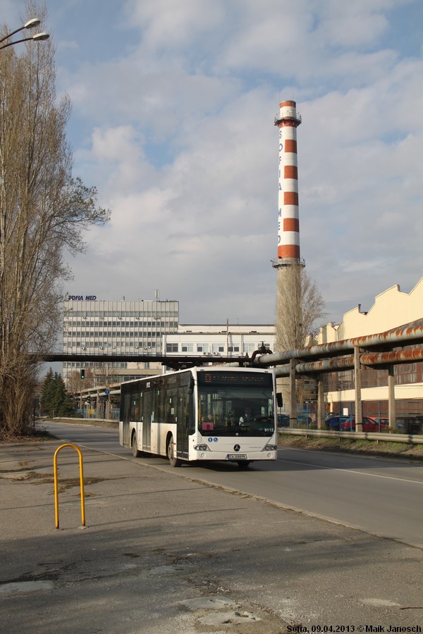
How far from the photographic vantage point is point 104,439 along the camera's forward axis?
141 feet

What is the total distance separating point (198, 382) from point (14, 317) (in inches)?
699

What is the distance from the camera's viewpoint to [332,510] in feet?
38.7

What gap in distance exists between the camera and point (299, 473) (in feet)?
62.7

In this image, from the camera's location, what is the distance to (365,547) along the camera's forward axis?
27.5 feet

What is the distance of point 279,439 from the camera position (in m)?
37.7

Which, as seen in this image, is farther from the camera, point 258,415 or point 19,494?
point 258,415

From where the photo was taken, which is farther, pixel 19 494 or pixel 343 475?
pixel 343 475

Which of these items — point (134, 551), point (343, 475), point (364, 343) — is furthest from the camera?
point (364, 343)

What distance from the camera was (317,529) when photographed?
9.57m

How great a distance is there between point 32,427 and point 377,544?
2993cm

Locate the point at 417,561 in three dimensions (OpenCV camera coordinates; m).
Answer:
(2.27, 2.70, 7.61)

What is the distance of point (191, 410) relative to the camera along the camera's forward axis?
18938 mm

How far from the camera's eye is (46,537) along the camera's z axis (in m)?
9.35

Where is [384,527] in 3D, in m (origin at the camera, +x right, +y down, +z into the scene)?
(2.50, 3.05, 9.98)

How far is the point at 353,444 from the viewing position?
30234mm

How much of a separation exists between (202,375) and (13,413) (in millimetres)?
18280

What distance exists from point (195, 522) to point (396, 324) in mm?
49053

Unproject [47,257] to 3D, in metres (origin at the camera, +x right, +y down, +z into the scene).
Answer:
(-8.53, -3.10, 35.94)

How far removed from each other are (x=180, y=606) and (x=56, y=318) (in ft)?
102

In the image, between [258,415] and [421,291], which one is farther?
[421,291]

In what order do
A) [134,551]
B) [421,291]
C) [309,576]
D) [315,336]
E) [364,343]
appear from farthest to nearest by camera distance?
[315,336]
[421,291]
[364,343]
[134,551]
[309,576]

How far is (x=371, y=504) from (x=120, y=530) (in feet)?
16.5
